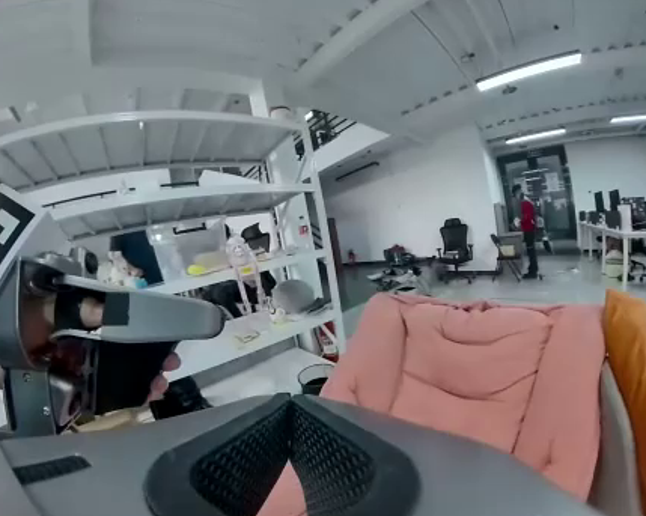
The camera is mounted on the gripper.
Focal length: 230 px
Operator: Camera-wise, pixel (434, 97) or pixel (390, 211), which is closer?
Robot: pixel (434, 97)
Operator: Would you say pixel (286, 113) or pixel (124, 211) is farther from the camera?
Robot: pixel (286, 113)
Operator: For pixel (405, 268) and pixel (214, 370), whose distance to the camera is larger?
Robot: pixel (405, 268)
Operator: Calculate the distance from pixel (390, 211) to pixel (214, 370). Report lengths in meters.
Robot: 4.62
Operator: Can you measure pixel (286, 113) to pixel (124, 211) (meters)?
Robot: 1.14
